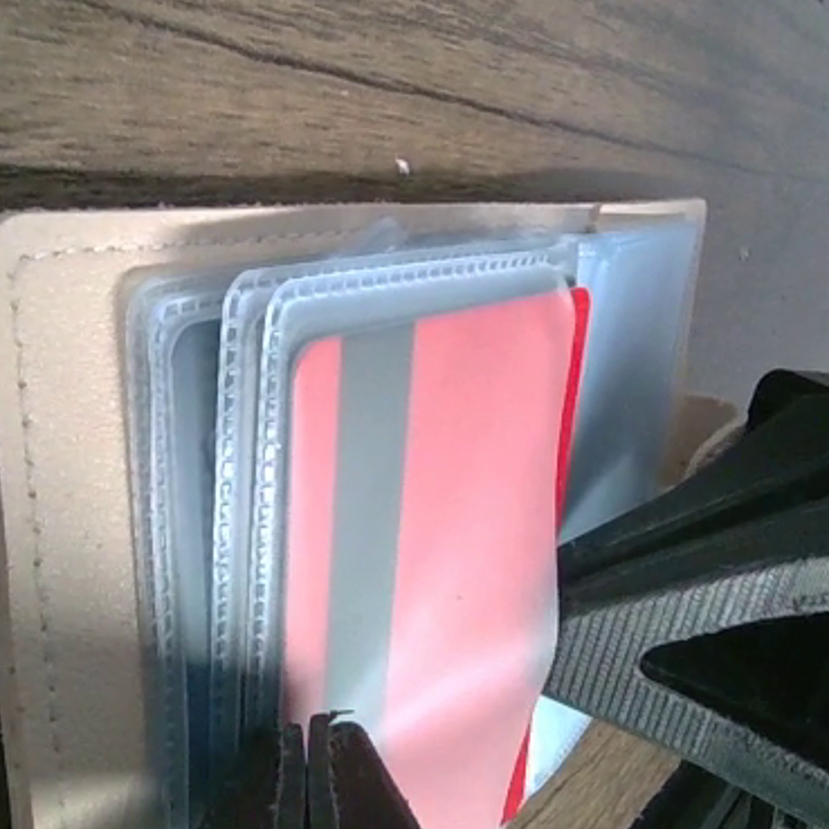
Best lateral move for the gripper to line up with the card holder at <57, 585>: left.
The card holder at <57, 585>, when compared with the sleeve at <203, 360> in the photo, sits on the left.
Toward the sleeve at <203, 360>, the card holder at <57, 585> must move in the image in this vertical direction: up.
